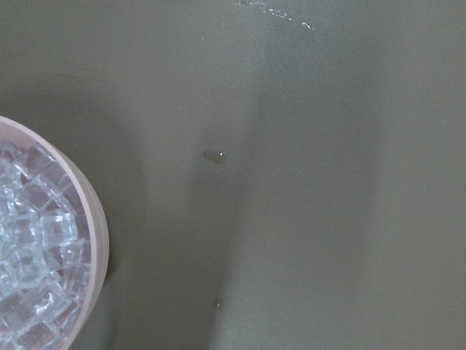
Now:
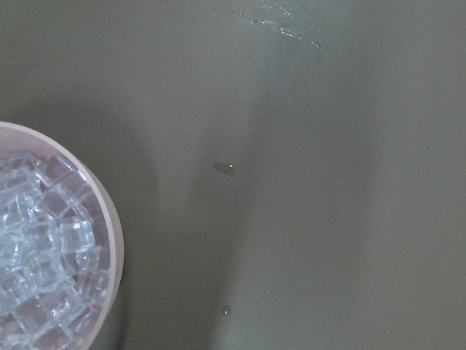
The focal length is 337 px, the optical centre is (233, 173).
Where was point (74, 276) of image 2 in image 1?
[59, 271]
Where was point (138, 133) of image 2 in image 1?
[124, 122]
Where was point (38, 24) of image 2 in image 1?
[17, 11]
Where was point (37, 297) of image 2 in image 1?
[19, 292]
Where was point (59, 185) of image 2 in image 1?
[38, 176]
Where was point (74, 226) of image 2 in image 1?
[57, 219]
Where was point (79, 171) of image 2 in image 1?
[59, 162]
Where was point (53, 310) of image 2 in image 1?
[36, 307]
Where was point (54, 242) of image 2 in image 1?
[36, 236]
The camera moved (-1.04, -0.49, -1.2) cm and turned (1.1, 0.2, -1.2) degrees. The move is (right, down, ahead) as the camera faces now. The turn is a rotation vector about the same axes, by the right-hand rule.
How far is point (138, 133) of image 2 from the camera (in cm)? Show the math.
Match in image 1: (124, 122)
Lens distortion: small
With the camera's turn undone = (124, 122) rotated by (-1.1, -0.2, 1.2) degrees = (124, 126)
Parallax in x = 124 − 138 = -14 px
Pixels from centre = 124 − 233 = -109 px
Depth = (focal length × move right − pixels from centre × move ahead) / parallax = (337 × (-1.04) − (-109) × (-1.2)) / (-14) = (-350.48 − 130.8) / (-14) = -481.28 / (-14) = 34.4 cm
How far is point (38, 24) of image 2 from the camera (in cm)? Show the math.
Match in image 1: (17, 11)
Lens distortion: small
With the camera's turn undone = (17, 11) rotated by (-1.1, -0.2, 1.2) degrees = (21, 14)
Parallax in x = 21 − 38 = -17 px
Pixels from centre = 21 − 233 = -212 px
Depth = (focal length × move right − pixels from centre × move ahead) / parallax = (337 × (-1.04) − (-212) × (-1.2)) / (-17) = (-350.48 − 254.4) / (-17) = -604.88 / (-17) = 35.6 cm
